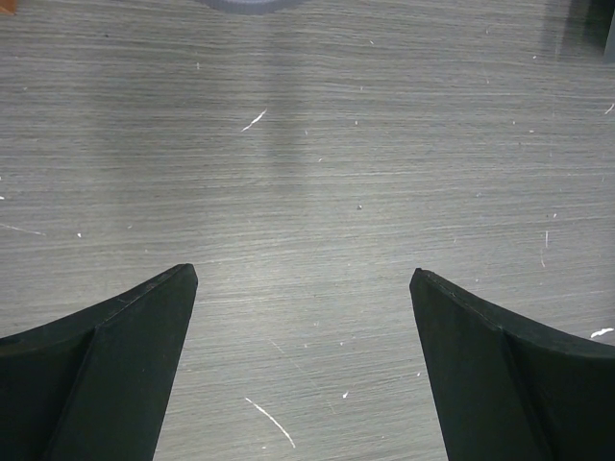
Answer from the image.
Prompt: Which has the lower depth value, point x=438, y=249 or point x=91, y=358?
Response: point x=91, y=358

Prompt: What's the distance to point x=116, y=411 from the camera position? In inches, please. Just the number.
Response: 3.5

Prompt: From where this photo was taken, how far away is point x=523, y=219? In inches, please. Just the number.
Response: 14.4

